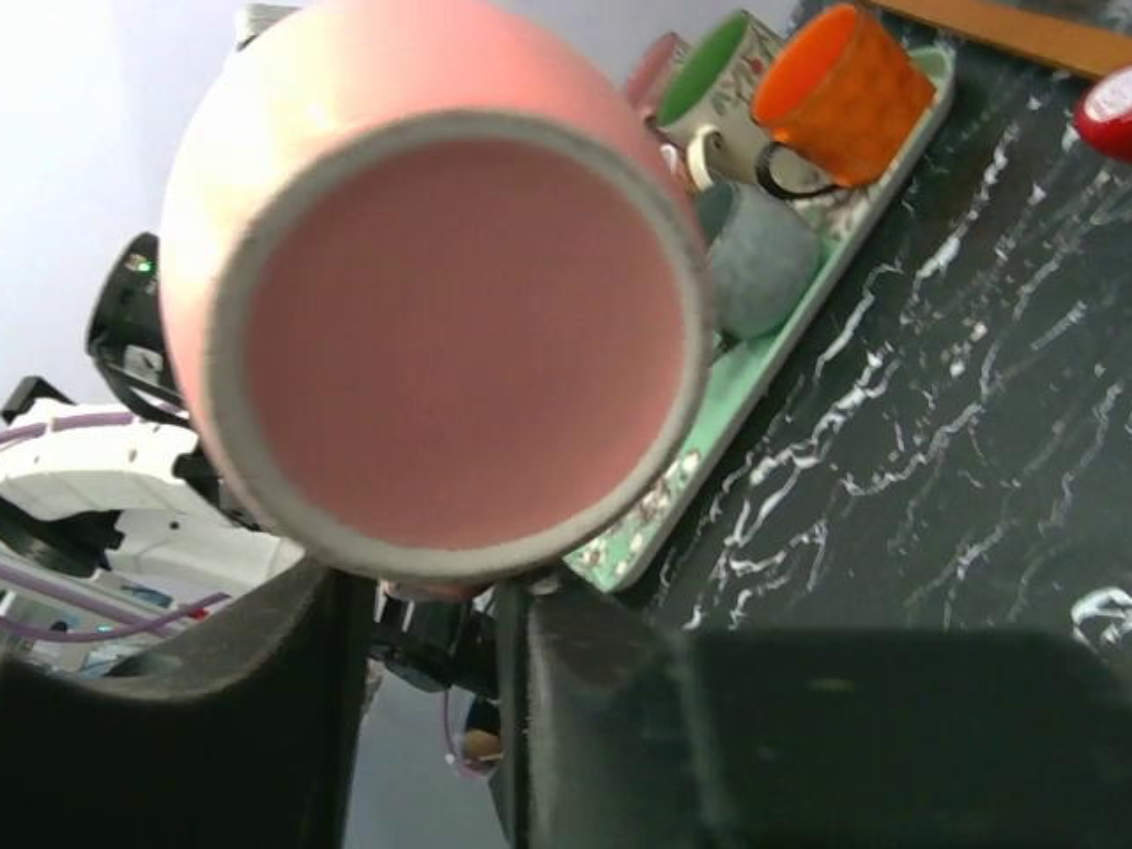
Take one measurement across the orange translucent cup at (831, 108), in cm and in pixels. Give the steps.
Real size ≈ 10.5 cm
Opposite edges: (769, 67), (897, 152)
Apparent size = √((897 − 769)² + (152 − 67)²) = 154 px
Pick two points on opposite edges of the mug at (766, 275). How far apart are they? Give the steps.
Real size ≈ 9.5 cm
Opposite edges: (749, 185), (777, 327)
Apparent size = √((777 − 749)² + (327 − 185)²) = 145 px
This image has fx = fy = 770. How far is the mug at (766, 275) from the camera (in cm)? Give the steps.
Distance from the camera = focal length × real size ÷ apparent size = 770 × 9.5 ÷ 145 = 50.4 cm
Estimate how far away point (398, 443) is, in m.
0.09
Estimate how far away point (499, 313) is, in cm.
8.6
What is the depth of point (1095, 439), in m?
0.32
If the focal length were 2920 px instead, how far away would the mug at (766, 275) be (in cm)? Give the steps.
Distance from the camera = focal length × real size ÷ apparent size = 2920 × 9.5 ÷ 145 = 191.3 cm
